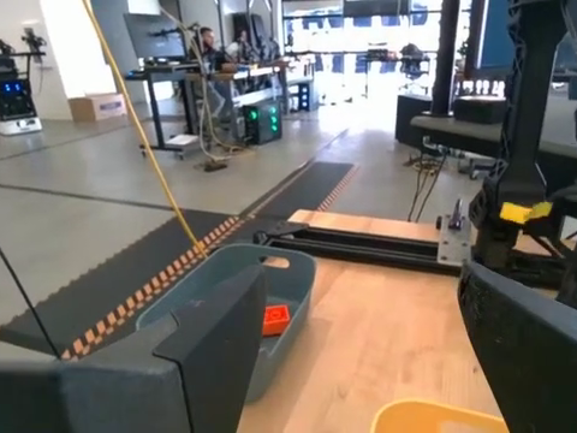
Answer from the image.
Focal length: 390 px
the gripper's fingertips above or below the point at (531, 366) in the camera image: above
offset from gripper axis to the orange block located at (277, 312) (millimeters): left by 71, down by 221
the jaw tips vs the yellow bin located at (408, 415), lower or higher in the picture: higher
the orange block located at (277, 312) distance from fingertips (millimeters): 400
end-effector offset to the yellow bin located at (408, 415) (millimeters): right by 56, down by 196, forward by 141
